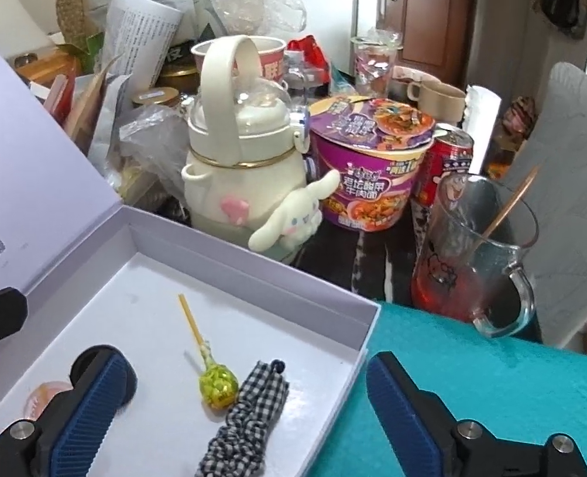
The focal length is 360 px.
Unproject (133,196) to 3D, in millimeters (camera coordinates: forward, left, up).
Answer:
(315, 150, 41)

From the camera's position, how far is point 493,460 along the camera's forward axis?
0.06m

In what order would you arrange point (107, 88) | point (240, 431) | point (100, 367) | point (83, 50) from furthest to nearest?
point (83, 50)
point (107, 88)
point (240, 431)
point (100, 367)

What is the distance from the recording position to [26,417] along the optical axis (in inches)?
7.02

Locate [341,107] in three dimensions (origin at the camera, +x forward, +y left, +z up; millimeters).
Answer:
(368, -54, 140)

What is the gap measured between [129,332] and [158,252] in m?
0.07

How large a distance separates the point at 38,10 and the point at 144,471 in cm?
69.0

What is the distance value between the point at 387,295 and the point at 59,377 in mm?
283

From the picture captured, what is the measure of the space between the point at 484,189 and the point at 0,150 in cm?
39.2

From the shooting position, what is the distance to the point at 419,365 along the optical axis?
0.794 ft

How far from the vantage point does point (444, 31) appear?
290.6 centimetres

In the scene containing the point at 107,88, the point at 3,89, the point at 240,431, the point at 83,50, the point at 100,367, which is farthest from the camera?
the point at 83,50

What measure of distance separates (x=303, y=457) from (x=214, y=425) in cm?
6.1

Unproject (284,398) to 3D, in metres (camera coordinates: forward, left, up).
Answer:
(0.212, 0.004, -0.100)

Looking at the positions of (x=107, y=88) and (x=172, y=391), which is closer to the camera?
(x=172, y=391)

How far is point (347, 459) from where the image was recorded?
0.644 ft

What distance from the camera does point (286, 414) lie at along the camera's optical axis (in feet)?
0.70

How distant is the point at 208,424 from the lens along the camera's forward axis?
206mm

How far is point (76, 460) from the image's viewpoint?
0.06m

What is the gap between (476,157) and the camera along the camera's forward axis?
42.9 centimetres

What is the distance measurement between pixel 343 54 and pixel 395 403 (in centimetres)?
83.8

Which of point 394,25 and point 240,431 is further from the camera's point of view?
point 394,25

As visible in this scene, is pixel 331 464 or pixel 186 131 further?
pixel 186 131
